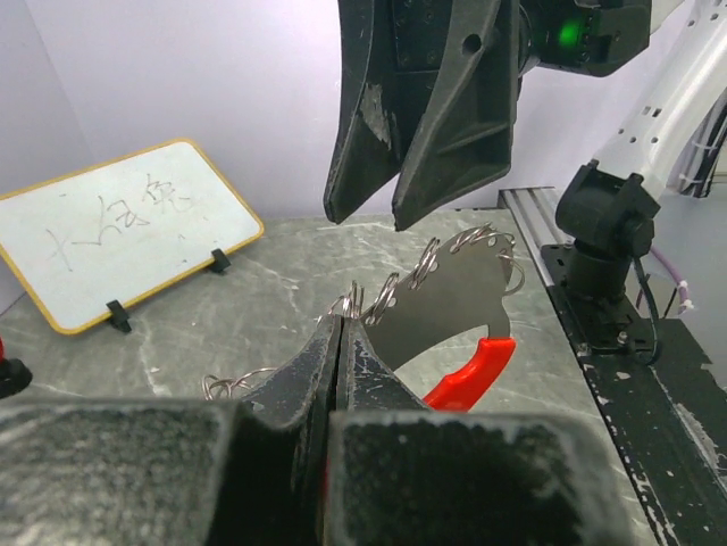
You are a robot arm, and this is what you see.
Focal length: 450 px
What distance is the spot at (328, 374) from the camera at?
approx. 9.5 cm
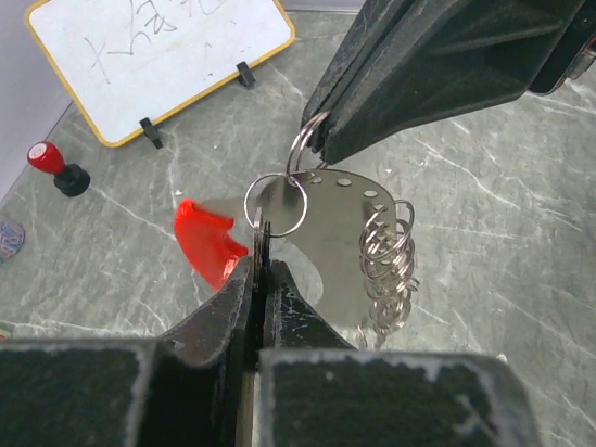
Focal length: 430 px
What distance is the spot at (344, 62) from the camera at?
approx. 10.8 cm
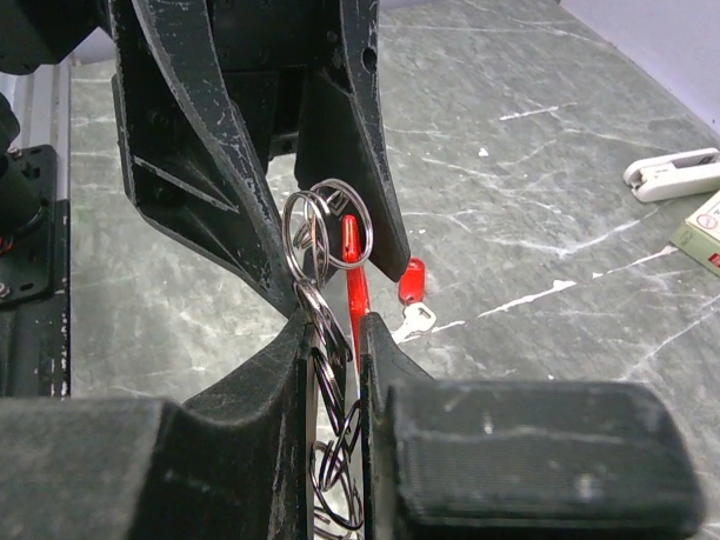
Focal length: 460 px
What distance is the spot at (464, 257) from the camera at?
approx. 43.2 cm
